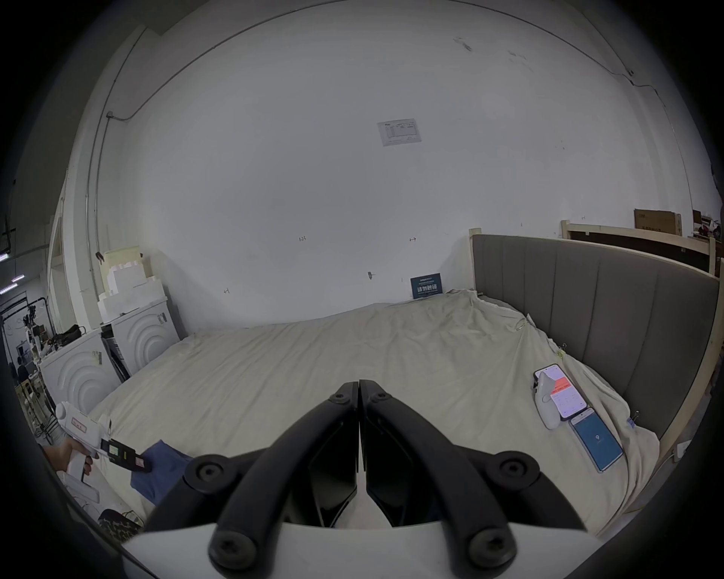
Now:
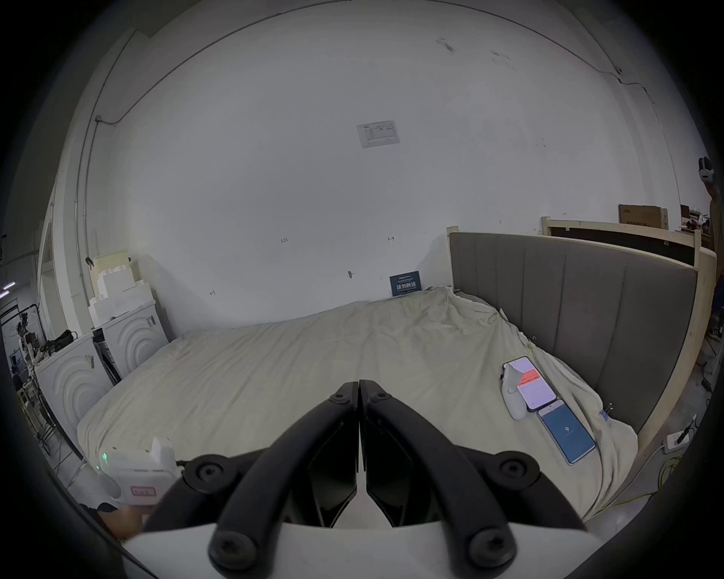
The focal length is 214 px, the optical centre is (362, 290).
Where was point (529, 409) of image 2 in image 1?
[562, 418]
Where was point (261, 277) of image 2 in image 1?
[277, 276]
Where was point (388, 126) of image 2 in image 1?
[410, 124]
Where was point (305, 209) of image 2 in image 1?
[325, 207]
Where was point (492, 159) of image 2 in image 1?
[514, 160]
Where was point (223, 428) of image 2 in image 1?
[239, 436]
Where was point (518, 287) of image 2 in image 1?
[548, 292]
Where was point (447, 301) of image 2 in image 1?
[471, 305]
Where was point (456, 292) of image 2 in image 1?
[480, 296]
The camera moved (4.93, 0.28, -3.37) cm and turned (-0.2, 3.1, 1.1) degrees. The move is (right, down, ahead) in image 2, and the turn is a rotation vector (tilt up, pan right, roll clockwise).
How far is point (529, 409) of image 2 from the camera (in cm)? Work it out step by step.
In image 1: (562, 418)
Lens distortion: too large to triangulate
Depth ≈ 30.6 cm
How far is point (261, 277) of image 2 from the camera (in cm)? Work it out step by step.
In image 1: (277, 276)
Lens distortion: too large to triangulate
Depth ≈ 125.3 cm
